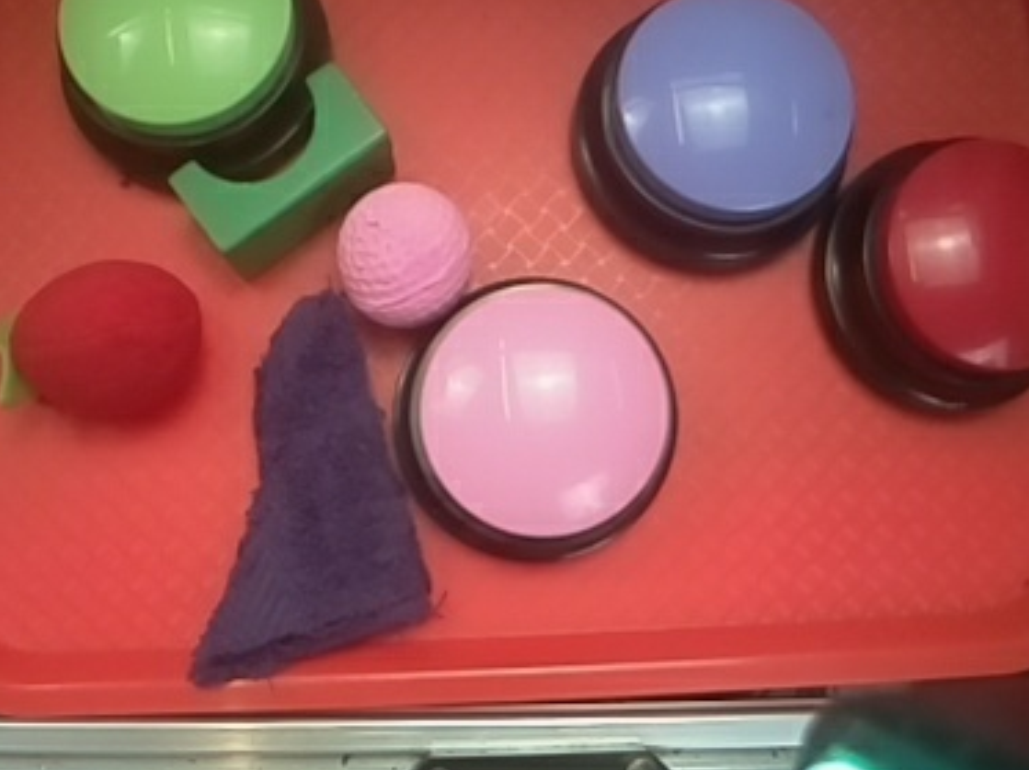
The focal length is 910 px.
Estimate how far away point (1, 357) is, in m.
0.26
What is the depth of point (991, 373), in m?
0.27
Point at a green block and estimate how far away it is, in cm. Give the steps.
Pixel: (285, 178)
Endpoints: (205, 231), (370, 111)
Size in the image = √((370 - 205)² + (231 - 111)²) = 204 px
Physical size ≈ 5.9 cm
Depth = focal length × physical size / size in the image = 910 × 5.9 / 204 = 26.3 cm
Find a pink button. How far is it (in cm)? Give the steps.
Pixel: (536, 415)
Endpoints: (438, 521), (635, 324)
Size in the image = √((635 - 438)² + (521 - 324)²) = 279 px
Physical size ≈ 8.0 cm
Depth = focal length × physical size / size in the image = 910 × 8.0 / 279 = 26.1 cm
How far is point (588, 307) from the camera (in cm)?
25.8
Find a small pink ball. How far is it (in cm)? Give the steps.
Pixel: (401, 255)
Endpoints: (404, 183), (404, 329)
Size in the image = 329 - 183 = 146 px
Physical size ≈ 4.1 cm
Depth = focal length × physical size / size in the image = 910 × 4.1 / 146 = 25.6 cm
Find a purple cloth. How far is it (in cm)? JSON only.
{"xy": [313, 503], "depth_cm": 27.6}
